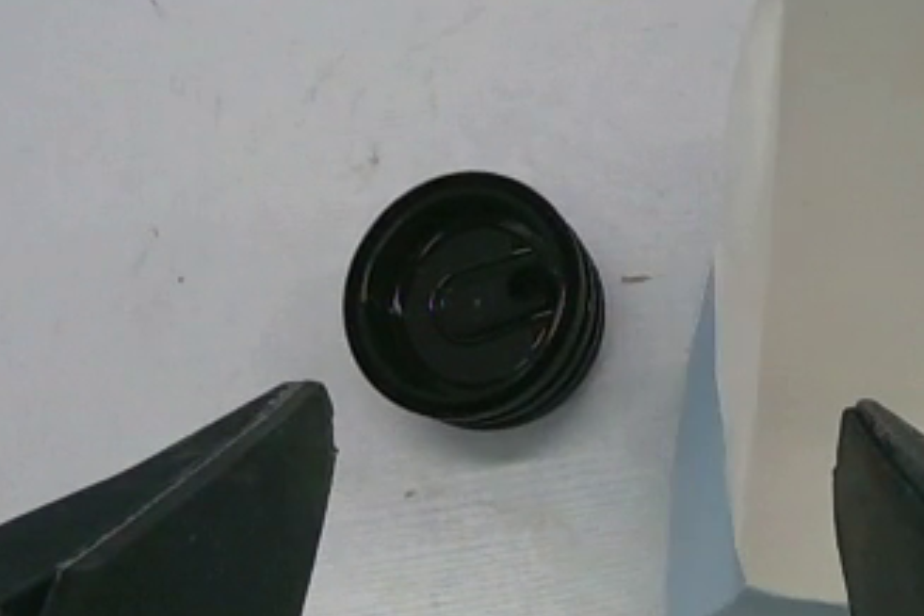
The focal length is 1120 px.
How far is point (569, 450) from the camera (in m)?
0.433
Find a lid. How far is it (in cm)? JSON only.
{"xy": [473, 289], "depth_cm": 40.9}
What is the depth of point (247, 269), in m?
0.461
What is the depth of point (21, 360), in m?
0.447
